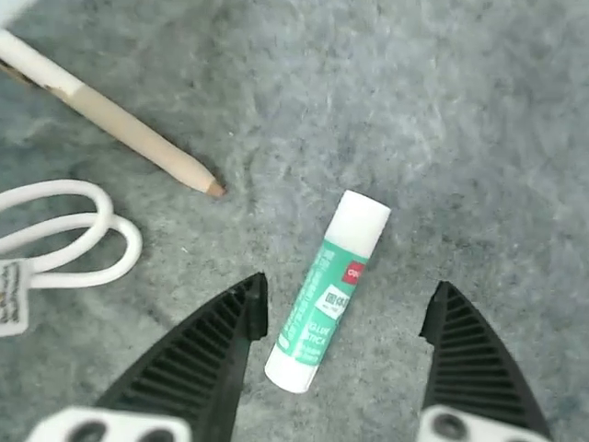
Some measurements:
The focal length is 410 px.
Q: How long is the glue stick at (359, 221) at its longest point in inches? Format: JSON
A: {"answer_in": 3.3}
Q: Measure the width of the glue stick at (359, 221) from the image. [inches] Format: JSON
A: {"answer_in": 0.7}
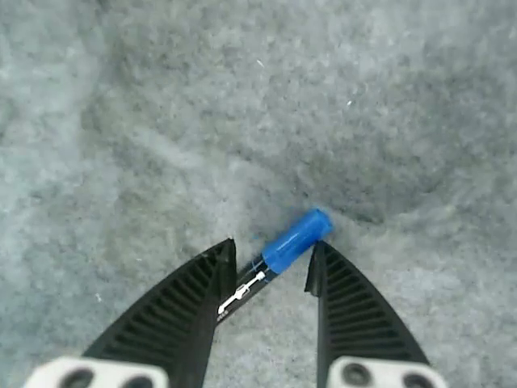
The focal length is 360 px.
Q: How long is the blue cap at (280, 252) at its longest point in inches? Format: JSON
A: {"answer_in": 1.1}
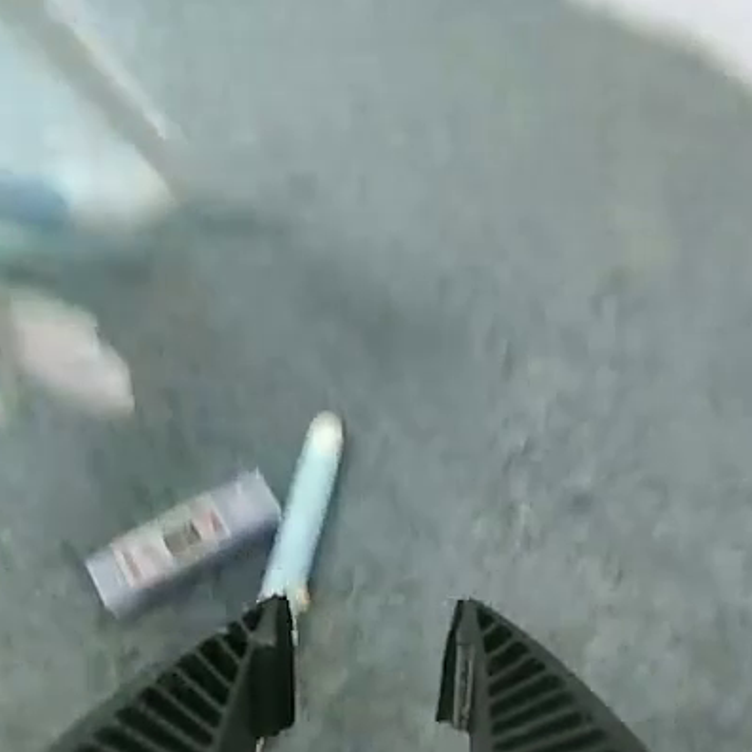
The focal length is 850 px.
Q: How long is the small box at (230, 515) at its longest point in inches? Format: JSON
A: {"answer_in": 2.5}
